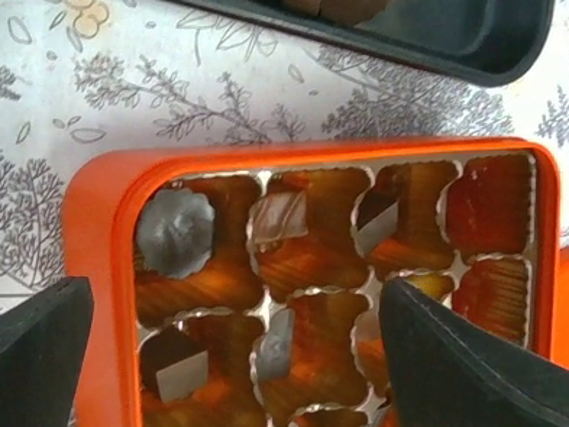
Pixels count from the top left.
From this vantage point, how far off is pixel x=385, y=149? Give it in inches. 7.9
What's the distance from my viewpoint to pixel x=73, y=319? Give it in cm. 13.0
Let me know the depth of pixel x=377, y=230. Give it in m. 0.244
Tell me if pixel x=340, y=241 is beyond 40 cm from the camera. No
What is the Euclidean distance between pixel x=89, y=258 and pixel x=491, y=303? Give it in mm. 177
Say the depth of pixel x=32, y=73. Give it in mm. 192
